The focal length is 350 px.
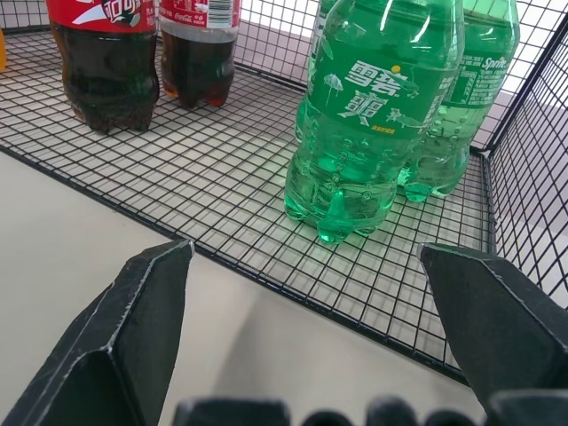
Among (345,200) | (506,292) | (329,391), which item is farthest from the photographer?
(345,200)

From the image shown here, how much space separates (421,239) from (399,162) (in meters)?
0.07

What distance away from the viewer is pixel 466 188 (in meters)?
0.29

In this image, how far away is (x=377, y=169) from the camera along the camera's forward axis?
0.579ft

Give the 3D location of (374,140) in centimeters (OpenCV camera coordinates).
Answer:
(4.3, -3.3, 16.2)

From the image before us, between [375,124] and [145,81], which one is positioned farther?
[145,81]

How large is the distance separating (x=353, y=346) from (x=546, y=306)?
0.333 feet

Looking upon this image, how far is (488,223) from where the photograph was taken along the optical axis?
0.838 feet

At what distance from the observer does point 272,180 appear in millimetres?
253

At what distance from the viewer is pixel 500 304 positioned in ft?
0.23

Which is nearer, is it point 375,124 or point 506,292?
point 506,292

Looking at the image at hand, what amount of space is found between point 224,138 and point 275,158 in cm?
4.8

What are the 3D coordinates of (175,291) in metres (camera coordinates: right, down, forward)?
(-0.026, 0.019, 0.086)

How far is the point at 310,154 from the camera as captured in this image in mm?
185

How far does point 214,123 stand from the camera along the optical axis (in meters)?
0.31

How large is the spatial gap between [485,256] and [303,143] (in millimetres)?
126

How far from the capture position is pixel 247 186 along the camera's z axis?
24.0 cm

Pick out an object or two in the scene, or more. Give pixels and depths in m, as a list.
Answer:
- green bottle (376, 107): 0.150 m
